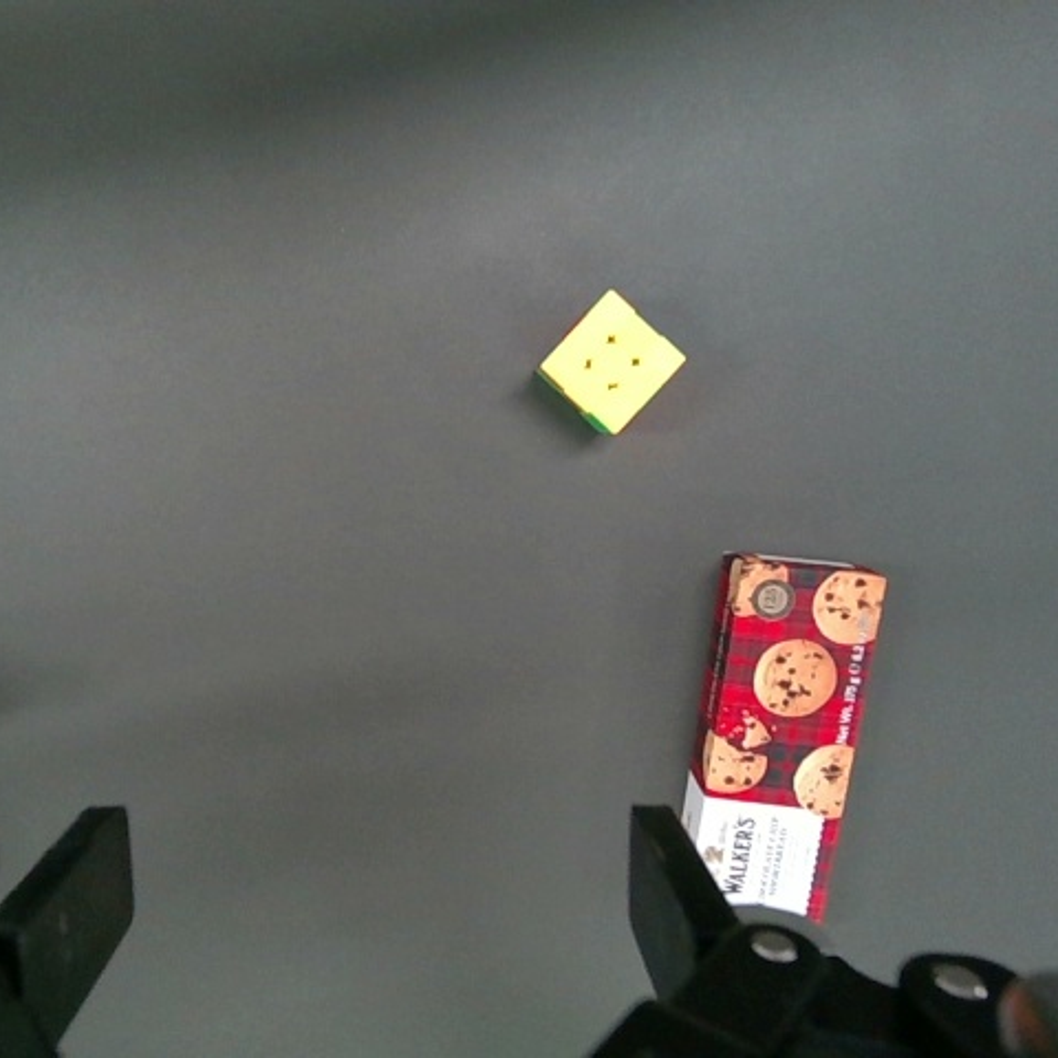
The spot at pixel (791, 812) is 0.04 m above the work surface.
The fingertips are 0.39 m off the work surface.
